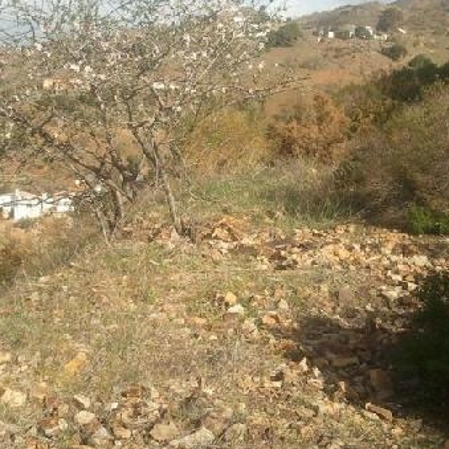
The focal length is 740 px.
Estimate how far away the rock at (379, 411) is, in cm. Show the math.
Endpoints: (364, 406), (393, 418)
True span ≈ 16.3 cm
Apparent span = √((393 - 364)² + (418 - 406)²) = 31 px
Depth = focal length · true span / apparent span = 740 · 16.3 / 31 = 389.1 cm
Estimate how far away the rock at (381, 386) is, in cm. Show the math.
Endpoints: (376, 368), (383, 401)
True span ≈ 19.0 cm
Apparent span = √((383 - 376)² + (401 - 368)²) = 34 px
Depth = focal length · true span / apparent span = 740 · 19.0 / 34 = 413.5 cm
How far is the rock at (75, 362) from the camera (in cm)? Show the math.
Endpoints: (65, 375), (86, 354)
True span ≈ 17.7 cm
Apparent span = √((86 - 65)² + (375 - 354)²) = 30 px
Depth = focal length · true span / apparent span = 740 · 17.7 / 30 = 436.6 cm
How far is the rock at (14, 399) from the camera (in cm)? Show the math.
Endpoints: (0, 398), (26, 398)
True span ≈ 14.5 cm
Apparent span = 26 - 0 = 26 px
Depth = focal length · true span / apparent span = 740 · 14.5 / 26 = 412.7 cm
